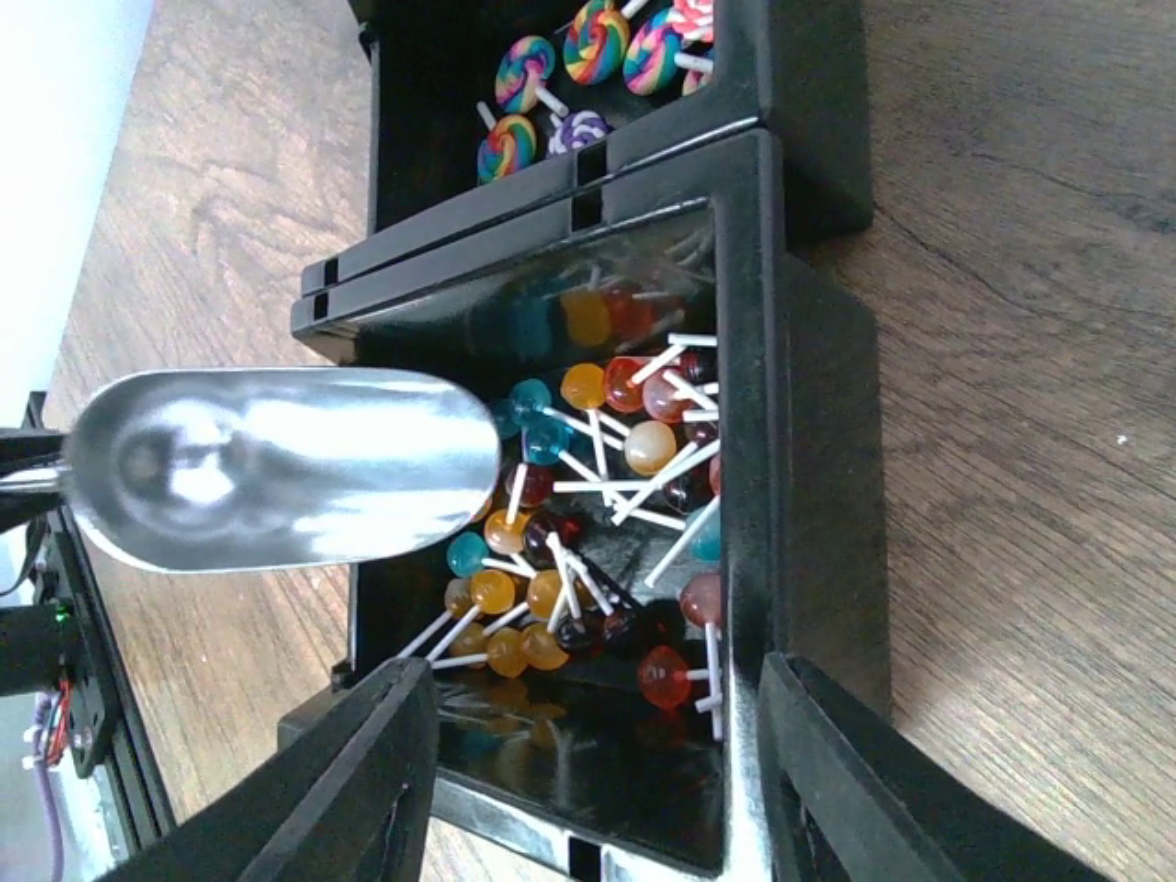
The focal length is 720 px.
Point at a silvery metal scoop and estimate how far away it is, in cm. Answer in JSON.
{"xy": [300, 467], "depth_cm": 20.6}
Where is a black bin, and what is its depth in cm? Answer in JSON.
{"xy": [565, 770], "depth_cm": 14.5}
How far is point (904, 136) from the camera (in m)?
0.173
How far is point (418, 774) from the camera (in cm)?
8.7
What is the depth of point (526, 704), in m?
0.194
